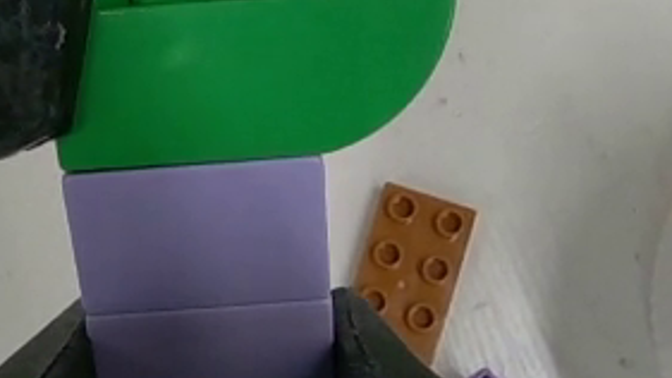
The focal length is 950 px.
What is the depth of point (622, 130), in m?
0.322
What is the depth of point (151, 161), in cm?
11.6
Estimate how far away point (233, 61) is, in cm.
11.1
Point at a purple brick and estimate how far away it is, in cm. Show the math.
Position in the image: (202, 233)
Endpoints: (75, 245), (326, 228)
Apparent size = sqrt((326 - 75)**2 + (245 - 228)**2) = 252 px
Actual size ~ 3.1 cm
Distance from the camera = focal length * actual size / apparent size = 950 * 3.1 / 252 = 11.7 cm
